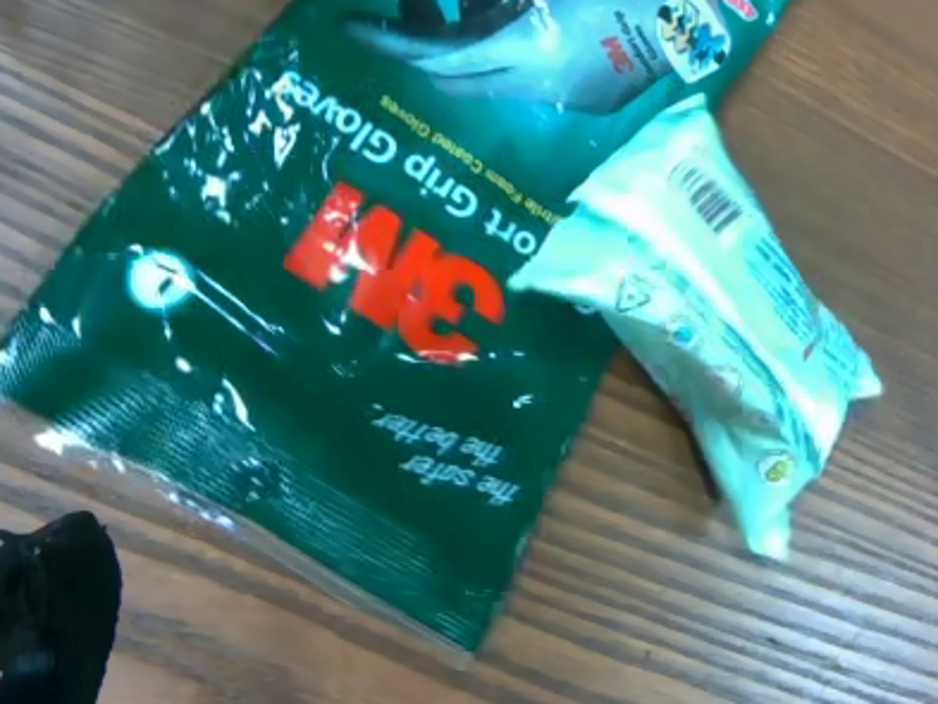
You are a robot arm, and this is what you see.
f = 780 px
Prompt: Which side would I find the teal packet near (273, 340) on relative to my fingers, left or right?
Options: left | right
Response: left

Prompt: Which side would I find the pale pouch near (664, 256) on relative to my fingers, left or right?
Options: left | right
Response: right

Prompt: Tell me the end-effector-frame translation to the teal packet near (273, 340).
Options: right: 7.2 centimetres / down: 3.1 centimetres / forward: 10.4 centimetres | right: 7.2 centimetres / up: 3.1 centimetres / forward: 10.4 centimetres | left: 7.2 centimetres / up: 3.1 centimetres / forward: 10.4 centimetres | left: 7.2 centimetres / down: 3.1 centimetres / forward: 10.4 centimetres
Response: left: 7.2 centimetres / down: 3.1 centimetres / forward: 10.4 centimetres

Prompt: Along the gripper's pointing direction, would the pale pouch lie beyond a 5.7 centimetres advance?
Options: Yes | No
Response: Yes

